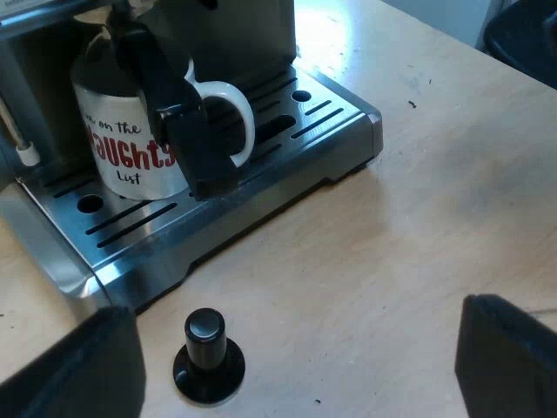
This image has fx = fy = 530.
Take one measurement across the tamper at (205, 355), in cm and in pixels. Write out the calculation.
Physical size ≈ 4.6 cm
Edge pixels: (181, 348), (244, 367)
Size in pixels = √((244 - 181)² + (367 - 348)²) = 66 px
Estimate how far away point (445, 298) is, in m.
0.425
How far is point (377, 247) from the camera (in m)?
0.455
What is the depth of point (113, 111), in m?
0.337
